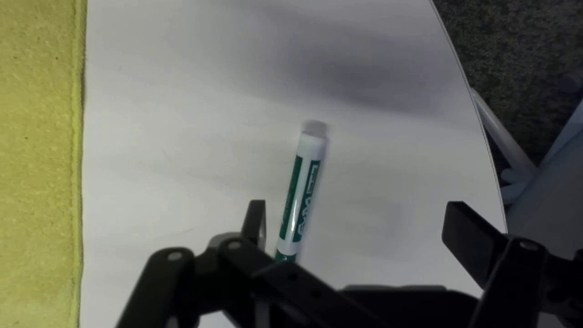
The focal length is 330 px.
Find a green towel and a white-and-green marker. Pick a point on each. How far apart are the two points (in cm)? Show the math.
Green towel: pixel (38, 164), depth ≈ 23.2 cm
White-and-green marker: pixel (300, 196), depth ≈ 24.2 cm
Difference in the image plane ≈ 18.3 cm
Depth difference = 24.2 - 23.2 = 1.0 cm
Total distance = √(difference in the image plane² + depth difference²) = √(18.3² + 1.0²) = 18.3 cm
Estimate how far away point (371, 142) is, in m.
0.254
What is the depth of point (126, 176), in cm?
24.3
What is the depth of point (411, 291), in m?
0.095
